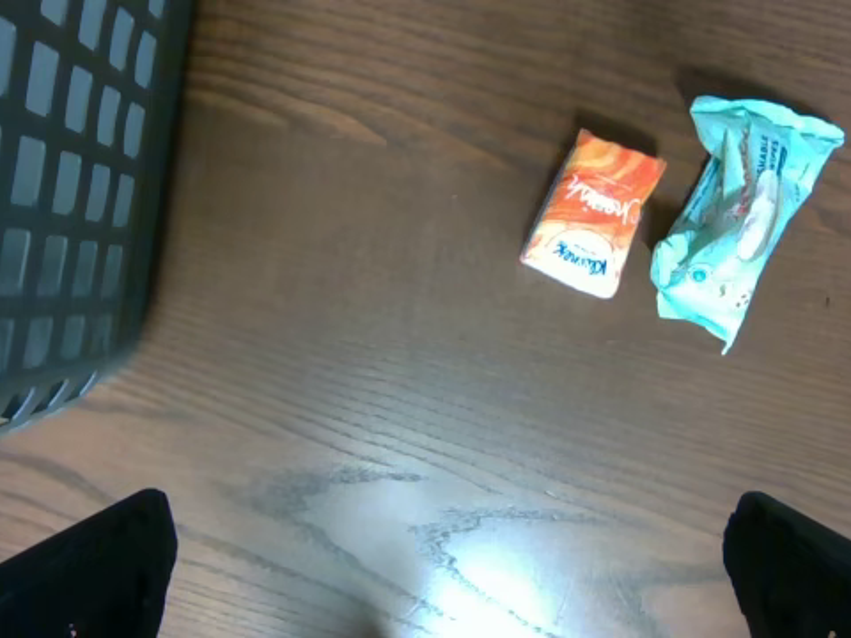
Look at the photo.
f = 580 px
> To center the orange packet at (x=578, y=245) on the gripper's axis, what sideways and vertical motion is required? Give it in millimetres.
You'd move 66 mm to the right and 21 mm down.
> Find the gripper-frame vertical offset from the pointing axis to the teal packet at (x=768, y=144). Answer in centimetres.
The up/down move of the end effector in its own frame that lines it up with the teal packet at (x=768, y=144) is 2.8 cm up.
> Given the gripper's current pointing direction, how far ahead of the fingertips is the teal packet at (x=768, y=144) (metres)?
Approximately 0.208 m.
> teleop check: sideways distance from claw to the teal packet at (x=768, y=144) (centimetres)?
It's 15.1 cm to the right.
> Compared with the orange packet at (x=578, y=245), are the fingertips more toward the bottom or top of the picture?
The fingertips are nearer the bottom of the picture than the orange packet at (x=578, y=245).
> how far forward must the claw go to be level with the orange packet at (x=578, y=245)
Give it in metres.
Still 0.204 m.
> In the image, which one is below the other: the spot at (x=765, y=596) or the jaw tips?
The spot at (x=765, y=596) appears below the jaw tips in the image.
